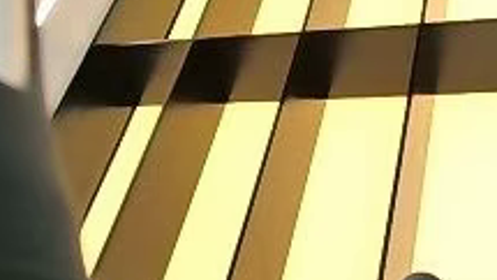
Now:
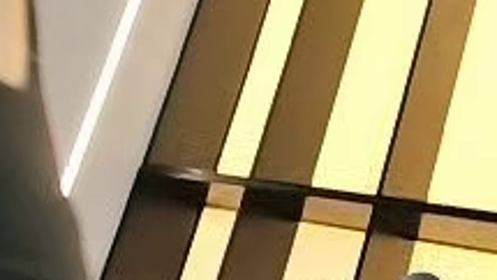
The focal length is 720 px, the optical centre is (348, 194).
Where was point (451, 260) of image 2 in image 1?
out of view
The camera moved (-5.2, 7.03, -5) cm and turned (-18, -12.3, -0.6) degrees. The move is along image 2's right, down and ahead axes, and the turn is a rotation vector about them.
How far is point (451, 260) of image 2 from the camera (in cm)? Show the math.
Same point in image 1: out of view, so can't triangulate
Estimated depth ≈ 80.4 cm
